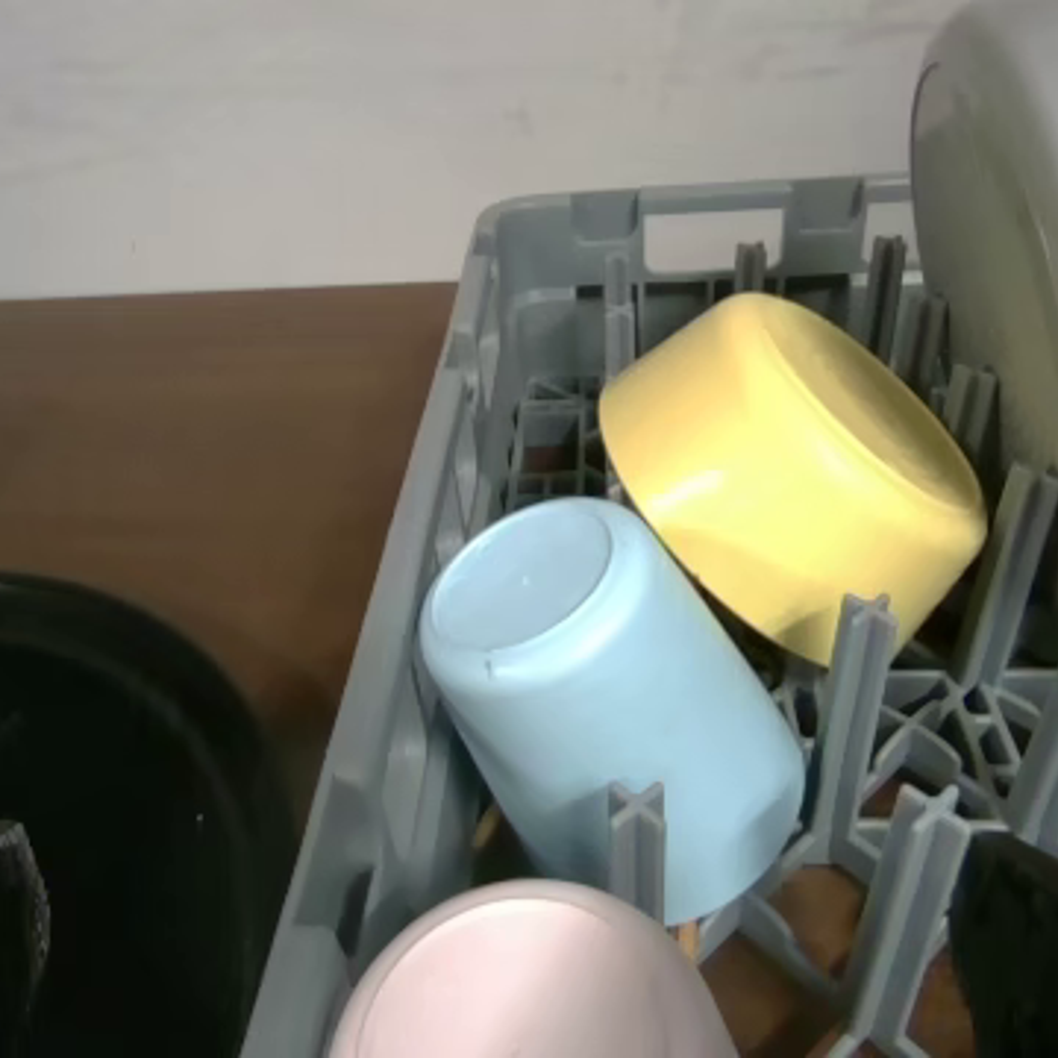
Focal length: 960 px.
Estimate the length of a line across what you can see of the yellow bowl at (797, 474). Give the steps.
True span ≈ 10.2 cm
Edges: (664, 345), (928, 609)
Span in pixels = √((928 - 664)² + (609 - 345)²) = 373 px
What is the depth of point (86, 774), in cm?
31.4
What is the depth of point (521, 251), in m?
0.43
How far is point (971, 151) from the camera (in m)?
0.25
